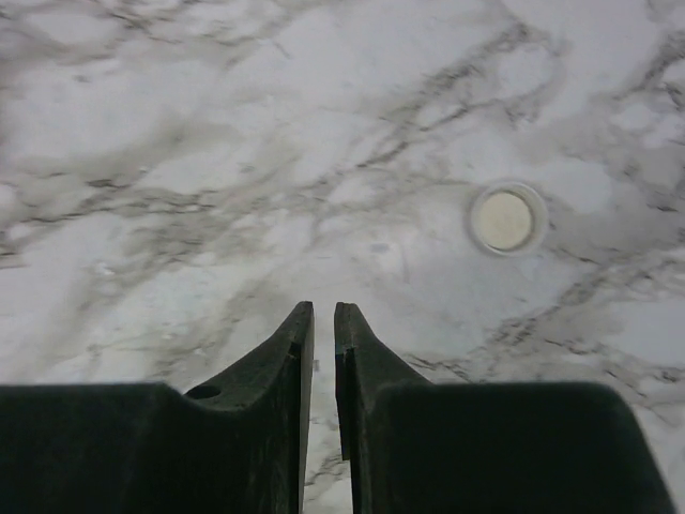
Q1. Give the depth of pixel (x=135, y=81) relative to the camera.
A1. About 0.235 m from the camera.

Q2. Give the depth of pixel (x=37, y=90) relative to the camera.
A2. About 0.234 m from the camera.

Q3. Give the depth of pixel (x=273, y=450) relative to the camera.
A3. About 0.057 m from the camera.

Q4. Give the depth of pixel (x=48, y=232) relative to the camera.
A4. About 0.231 m from the camera.

Q5. Give the depth of pixel (x=328, y=39) relative to the camera.
A5. About 0.237 m from the camera.

